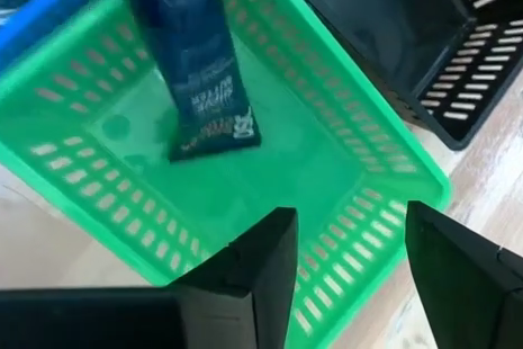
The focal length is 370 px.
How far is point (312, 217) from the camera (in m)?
0.214
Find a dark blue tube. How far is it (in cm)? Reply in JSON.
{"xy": [194, 68], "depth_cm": 14.4}
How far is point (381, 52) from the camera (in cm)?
22.3
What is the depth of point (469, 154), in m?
0.254
